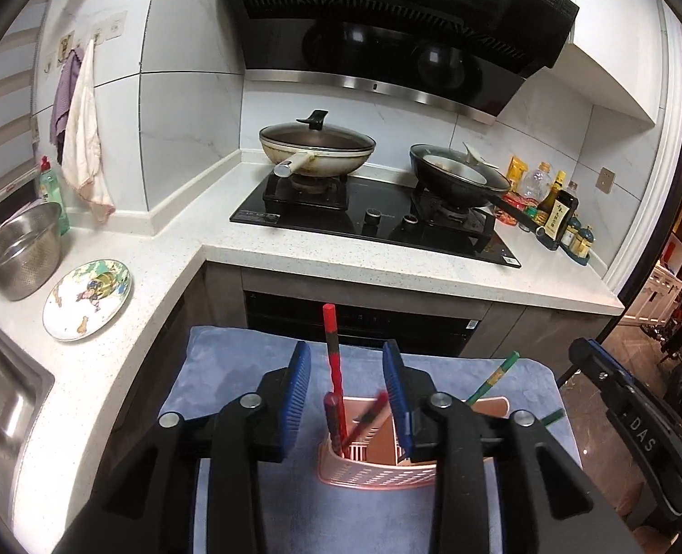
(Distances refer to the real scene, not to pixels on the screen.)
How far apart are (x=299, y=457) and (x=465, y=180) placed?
68.1 cm

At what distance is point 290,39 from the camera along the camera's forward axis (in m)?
0.60

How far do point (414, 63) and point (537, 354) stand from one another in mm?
1015

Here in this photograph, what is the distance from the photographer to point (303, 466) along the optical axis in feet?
0.94

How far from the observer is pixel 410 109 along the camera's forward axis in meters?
0.84

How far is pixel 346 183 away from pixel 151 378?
778 mm

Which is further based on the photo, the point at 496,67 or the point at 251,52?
the point at 251,52

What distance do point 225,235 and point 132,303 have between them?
0.25 metres

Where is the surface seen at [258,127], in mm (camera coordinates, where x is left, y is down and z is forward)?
(307, -553, 896)

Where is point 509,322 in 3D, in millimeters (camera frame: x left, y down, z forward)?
(-454, 124, 650)

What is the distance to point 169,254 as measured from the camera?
1.558 ft

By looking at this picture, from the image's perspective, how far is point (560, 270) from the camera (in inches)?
27.50

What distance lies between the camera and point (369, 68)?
687 mm

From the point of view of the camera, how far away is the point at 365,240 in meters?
0.62

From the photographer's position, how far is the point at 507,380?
0.42 metres

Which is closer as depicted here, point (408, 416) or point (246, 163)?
point (408, 416)

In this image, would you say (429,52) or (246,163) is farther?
(246,163)

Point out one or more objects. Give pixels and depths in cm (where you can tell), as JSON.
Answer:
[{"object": "steel bowl", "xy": [24, 247]}, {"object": "lidded cream pan", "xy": [318, 150], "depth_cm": 59.0}, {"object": "red chopstick", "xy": [333, 356], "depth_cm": 20.6}, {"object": "patterned plate", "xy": [88, 297]}, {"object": "white counter", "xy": [390, 270], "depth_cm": 54.5}, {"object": "blue cloth", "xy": [303, 517]}]
